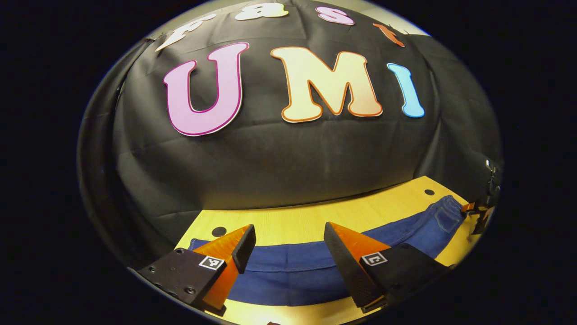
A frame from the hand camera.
Q: From the camera's point of view, which is nearer: pixel (401, 147) or pixel (388, 87)? Reply in plain English.
A: Pixel (388, 87) sits closer.
Q: From the camera's point of view, which is nearer: pixel (356, 220) or pixel (216, 188)? Reply in plain English.
A: Pixel (356, 220) sits closer.
Q: Depth to pixel (247, 146), please. Report lengths in centimeters. Reply in plain English.
A: Close to 39.2 cm.
Q: In this picture, how far from the camera is pixel (360, 84) in centimeters? Reply in plain English.
A: It's about 34.3 cm away.
Q: Quick check: how far is pixel (371, 79) from pixel (216, 188) in centimeters? Reply in plain English.
A: It comes to 67.1 cm.
Q: What depth would a depth sensor at the camera report for pixel (371, 79) in centimeters? Reply in plain English.
A: I'd estimate 33.4 cm.
